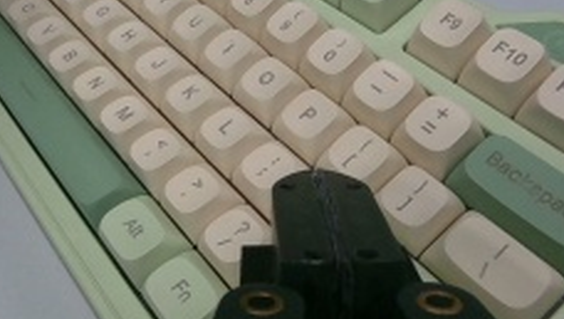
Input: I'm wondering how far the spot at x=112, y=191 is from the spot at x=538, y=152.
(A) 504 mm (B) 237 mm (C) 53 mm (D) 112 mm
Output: D
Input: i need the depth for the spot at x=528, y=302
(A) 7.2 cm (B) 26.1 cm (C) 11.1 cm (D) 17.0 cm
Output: C
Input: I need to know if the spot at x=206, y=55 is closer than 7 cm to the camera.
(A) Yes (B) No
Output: B
